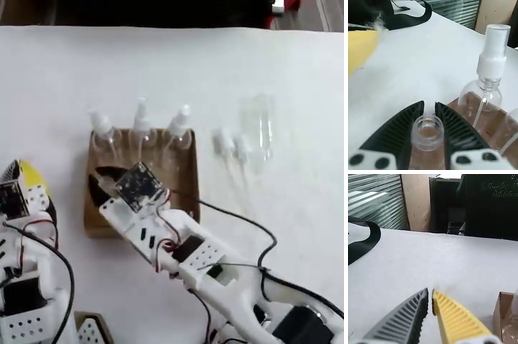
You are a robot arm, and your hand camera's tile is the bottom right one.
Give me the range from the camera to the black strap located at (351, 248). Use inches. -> About 12.7 inches from the camera.
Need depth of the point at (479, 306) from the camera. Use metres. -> 0.251 metres, roughly.
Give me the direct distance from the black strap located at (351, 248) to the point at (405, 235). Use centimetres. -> My estimate is 12.2 centimetres.
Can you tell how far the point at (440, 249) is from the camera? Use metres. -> Depth: 0.359 metres.
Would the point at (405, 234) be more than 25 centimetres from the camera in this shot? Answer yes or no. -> Yes
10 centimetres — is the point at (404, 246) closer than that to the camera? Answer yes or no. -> No
